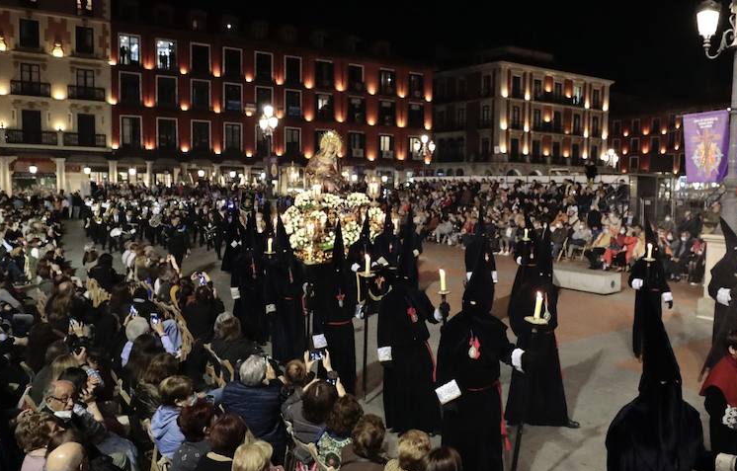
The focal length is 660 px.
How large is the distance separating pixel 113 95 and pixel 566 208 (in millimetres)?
36720

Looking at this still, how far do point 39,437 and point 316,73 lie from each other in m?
53.2

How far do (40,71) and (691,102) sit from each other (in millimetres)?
56826

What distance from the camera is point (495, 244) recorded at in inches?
920

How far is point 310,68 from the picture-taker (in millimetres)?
55241

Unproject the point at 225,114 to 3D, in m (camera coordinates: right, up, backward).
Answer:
(-10.69, 9.30, -52.86)

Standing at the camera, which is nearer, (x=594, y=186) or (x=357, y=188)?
(x=357, y=188)

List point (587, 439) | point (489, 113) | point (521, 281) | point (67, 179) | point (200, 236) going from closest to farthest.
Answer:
point (587, 439), point (521, 281), point (200, 236), point (67, 179), point (489, 113)

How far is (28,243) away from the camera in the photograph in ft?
56.8

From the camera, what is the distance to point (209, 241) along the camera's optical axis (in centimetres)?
2509

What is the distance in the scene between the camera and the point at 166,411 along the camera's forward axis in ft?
16.9

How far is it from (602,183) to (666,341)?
2671 centimetres

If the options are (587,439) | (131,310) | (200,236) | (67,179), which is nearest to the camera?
(587,439)

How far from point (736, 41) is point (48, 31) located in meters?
46.6

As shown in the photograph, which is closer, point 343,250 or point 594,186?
point 343,250

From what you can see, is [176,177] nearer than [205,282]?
No

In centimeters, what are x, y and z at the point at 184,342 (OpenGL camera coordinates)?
(-226, -134, -856)

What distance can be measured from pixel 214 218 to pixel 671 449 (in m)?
20.7

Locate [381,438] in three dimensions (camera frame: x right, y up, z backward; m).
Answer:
(0.09, -1.27, -4.08)

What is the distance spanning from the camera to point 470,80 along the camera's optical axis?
58.5 m

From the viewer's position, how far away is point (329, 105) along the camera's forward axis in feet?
184

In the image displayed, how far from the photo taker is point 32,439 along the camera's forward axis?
443cm

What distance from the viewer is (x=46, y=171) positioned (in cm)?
4679
